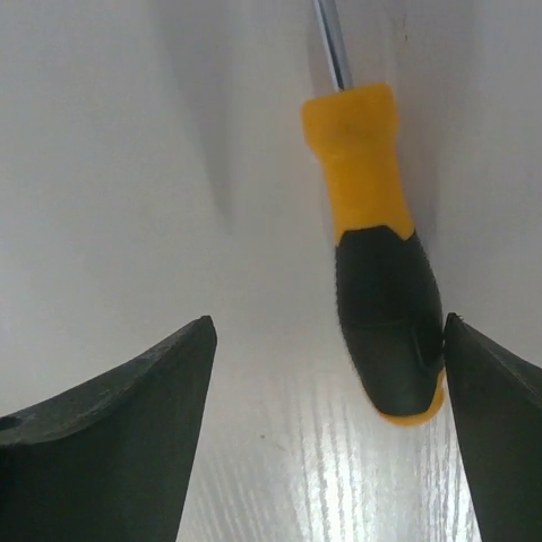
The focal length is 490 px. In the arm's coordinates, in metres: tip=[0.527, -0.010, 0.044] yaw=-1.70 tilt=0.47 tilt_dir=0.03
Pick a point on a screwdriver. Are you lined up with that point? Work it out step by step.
Screwdriver: at (387, 293)
Where the gripper would land: (335, 285)
Offset right in the image ≈ 0.017 m
Offset up in the image ≈ 0.014 m
Image right, in the arm's axes = (cos(yaw), sin(yaw)) = (cos(-1.70), sin(-1.70)) = (-0.129, -0.992)
Image up, in the arm's axes = (-sin(yaw), cos(yaw)) = (0.992, -0.129)
Move = offset right × image right + offset up × image up = 0.017 × (-0.129, -0.992) + 0.014 × (0.992, -0.129) = (0.012, -0.019) m
New position = tip + move = (0.527, -0.010) + (0.012, -0.019) = (0.539, -0.029) m
Length of the move = √(0.012² + (-0.019)²) = 0.022 m
Lined up (within 0.02 m)? 0.022 ≥ 0.02, so no
